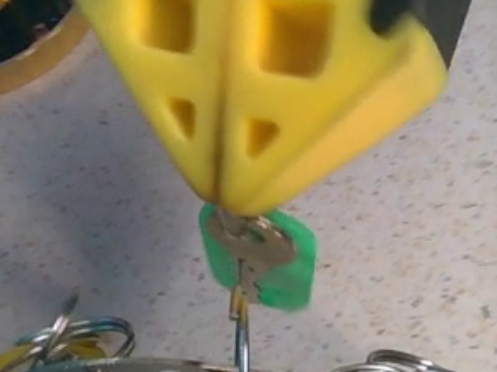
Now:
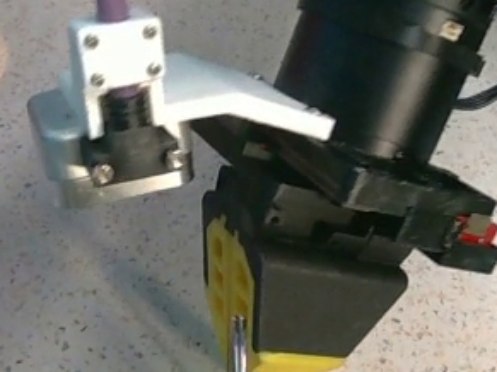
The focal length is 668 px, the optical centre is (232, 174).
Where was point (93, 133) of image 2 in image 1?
hidden
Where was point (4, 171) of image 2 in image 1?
[128, 111]
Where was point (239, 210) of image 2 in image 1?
moved
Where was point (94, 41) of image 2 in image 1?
moved
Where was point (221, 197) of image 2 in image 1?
moved
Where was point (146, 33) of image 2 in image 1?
moved
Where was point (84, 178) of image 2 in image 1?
moved
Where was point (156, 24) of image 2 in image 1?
moved
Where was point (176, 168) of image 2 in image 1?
moved
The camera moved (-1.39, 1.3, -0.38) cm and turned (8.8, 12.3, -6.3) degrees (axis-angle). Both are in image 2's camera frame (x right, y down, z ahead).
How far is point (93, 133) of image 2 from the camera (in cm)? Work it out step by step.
In image 1: hidden, so can't triangulate
Depth by eye: about 16.3 cm
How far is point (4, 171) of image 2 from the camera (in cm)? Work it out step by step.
In image 1: (128, 111)
Lens distortion: small
With the camera's turn undone = (128, 111) rotated by (-8.8, -12.3, 6.3) degrees = (-23, 193)
Parallax in x = -23 - 4 = -27 px
Pixels from centre = -23 - 232 = -255 px
Depth = (focal length * move right - pixels from centre * move ahead) / parallax = (668 * (-1.39) - (-255) * (-0.38)) / (-27) = (-928.52 - 96.9) / (-27) = -1025.42 / (-27) = 38.0 cm
